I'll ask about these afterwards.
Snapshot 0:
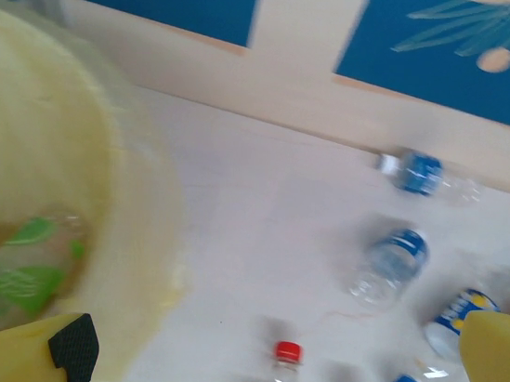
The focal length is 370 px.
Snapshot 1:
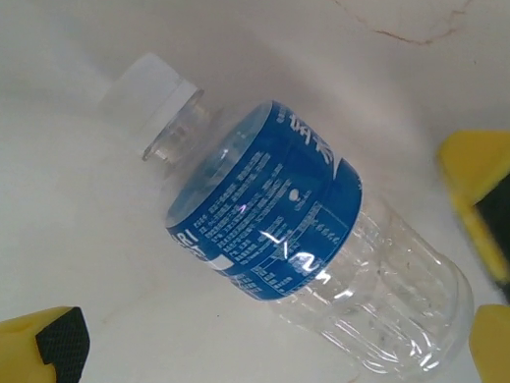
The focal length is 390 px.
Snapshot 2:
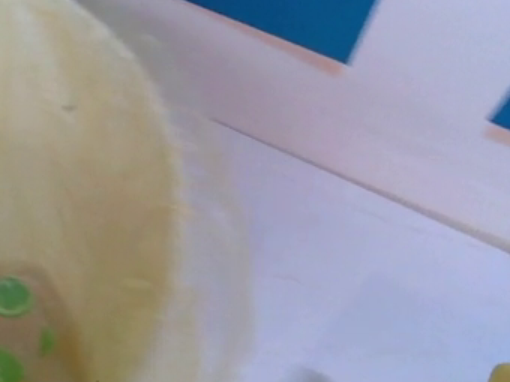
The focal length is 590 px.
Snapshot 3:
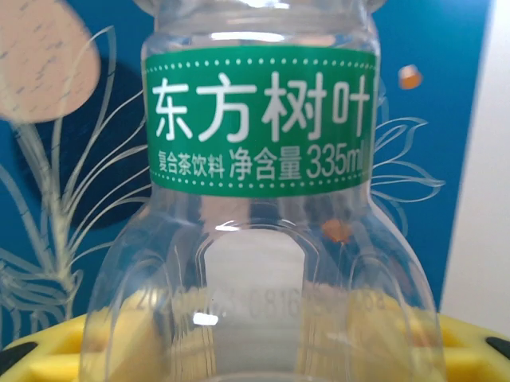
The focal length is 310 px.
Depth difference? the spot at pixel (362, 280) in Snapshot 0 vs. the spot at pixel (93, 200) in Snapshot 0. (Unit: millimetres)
167 millimeters

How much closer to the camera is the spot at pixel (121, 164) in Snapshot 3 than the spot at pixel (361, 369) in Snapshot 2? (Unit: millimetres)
180 millimeters

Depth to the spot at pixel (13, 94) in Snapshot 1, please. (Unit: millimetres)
149 millimeters

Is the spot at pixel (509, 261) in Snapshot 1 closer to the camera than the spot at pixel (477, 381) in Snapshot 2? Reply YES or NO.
YES

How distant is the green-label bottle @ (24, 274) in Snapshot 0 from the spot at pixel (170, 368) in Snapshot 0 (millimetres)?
181 millimeters

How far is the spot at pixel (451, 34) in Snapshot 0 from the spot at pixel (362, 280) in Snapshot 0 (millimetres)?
332 millimeters

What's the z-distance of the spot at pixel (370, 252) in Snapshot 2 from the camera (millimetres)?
565 millimeters

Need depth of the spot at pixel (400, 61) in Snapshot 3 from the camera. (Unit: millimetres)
454 millimeters

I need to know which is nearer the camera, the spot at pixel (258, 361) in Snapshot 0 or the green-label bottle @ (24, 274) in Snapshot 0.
The green-label bottle @ (24, 274) in Snapshot 0

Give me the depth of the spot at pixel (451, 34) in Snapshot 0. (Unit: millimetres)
437 millimeters

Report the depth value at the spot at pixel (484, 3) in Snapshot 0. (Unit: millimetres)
402 millimeters

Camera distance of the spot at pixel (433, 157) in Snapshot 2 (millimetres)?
563 millimeters

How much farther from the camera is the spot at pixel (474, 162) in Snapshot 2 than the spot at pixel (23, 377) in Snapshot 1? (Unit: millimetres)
476 millimeters

